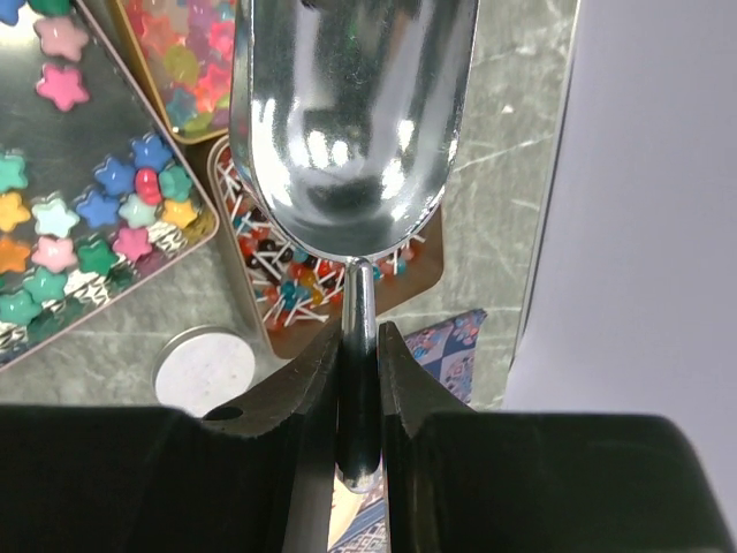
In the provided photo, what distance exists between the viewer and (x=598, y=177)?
1.762ft

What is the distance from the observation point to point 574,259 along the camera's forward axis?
593mm

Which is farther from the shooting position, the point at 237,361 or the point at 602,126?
the point at 602,126

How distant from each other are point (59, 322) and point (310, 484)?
0.277 m

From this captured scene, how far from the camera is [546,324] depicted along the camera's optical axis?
0.656 metres

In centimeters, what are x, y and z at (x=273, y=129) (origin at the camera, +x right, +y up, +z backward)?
(-2.3, 3.2, -10.1)

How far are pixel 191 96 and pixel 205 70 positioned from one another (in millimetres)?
19

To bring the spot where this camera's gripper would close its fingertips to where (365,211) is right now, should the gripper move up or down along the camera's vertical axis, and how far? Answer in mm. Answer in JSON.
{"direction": "up", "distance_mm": 34}

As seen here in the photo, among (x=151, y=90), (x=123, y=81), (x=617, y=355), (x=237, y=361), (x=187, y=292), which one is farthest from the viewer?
(x=617, y=355)

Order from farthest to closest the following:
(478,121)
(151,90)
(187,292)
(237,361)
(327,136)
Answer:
(478,121), (237,361), (187,292), (151,90), (327,136)

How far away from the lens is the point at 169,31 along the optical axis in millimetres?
272

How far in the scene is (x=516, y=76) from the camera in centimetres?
47.3

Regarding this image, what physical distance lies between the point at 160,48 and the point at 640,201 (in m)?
0.484

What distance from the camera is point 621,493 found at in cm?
3.0

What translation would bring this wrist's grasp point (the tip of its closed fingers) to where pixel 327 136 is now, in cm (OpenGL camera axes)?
(-0.6, 5.1, 4.4)

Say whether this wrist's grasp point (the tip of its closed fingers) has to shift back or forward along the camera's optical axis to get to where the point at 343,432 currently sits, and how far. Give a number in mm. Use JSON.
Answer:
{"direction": "back", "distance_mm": 38}

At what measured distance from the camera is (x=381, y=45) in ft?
0.342

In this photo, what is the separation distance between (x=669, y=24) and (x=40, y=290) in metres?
0.574

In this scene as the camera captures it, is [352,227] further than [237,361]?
No

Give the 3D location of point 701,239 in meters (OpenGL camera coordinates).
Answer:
(0.328, 0.036, -0.454)

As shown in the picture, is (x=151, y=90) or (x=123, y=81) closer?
(x=151, y=90)

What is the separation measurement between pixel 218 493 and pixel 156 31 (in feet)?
0.986

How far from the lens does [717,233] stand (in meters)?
0.440

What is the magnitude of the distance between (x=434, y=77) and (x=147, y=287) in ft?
0.983

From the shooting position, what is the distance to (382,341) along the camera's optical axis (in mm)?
119

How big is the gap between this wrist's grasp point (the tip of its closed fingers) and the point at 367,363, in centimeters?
3.1

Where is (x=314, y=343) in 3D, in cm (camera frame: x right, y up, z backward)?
(-1.6, -1.8, -11.8)
